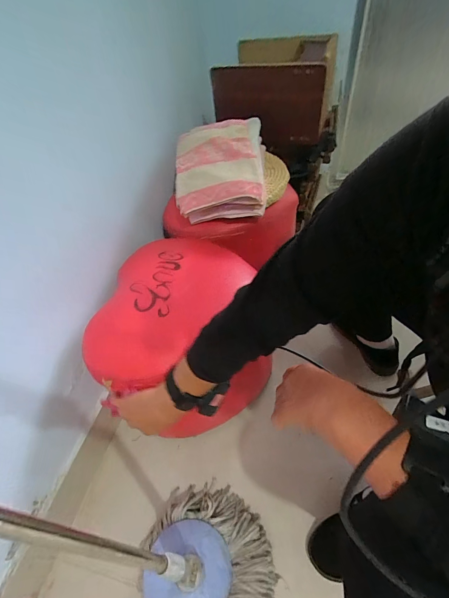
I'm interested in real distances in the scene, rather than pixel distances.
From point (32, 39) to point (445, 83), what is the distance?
1.76 m

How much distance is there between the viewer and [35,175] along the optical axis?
2.057 feet

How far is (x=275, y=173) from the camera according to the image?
793mm

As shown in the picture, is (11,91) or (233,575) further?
(233,575)

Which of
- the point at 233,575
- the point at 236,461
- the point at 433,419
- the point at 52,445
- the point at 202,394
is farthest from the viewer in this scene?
the point at 236,461

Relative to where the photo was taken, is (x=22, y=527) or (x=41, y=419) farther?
(x=41, y=419)

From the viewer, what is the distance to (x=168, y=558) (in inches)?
17.48

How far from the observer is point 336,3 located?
817mm

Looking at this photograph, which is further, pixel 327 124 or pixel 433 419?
pixel 327 124

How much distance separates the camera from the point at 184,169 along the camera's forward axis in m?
0.73

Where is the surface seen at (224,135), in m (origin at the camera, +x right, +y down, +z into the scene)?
(0.002, -0.401, 0.755)

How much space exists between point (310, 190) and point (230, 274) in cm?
62.3

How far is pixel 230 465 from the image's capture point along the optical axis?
69.1 cm

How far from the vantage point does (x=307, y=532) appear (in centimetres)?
57.1

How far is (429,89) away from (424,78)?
0.256 ft

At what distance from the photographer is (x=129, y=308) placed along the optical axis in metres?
0.56

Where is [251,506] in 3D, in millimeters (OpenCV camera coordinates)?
(60, 462, 629)

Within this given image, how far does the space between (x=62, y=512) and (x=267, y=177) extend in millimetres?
933

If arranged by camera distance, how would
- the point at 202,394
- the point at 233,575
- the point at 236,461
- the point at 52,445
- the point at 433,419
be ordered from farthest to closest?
the point at 236,461, the point at 52,445, the point at 233,575, the point at 202,394, the point at 433,419

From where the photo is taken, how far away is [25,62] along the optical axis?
0.38m

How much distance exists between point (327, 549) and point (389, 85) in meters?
1.57

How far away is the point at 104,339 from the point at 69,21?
41.3cm

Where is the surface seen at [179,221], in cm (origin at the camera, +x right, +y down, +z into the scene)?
(-11.6, -20.3, 79.6)
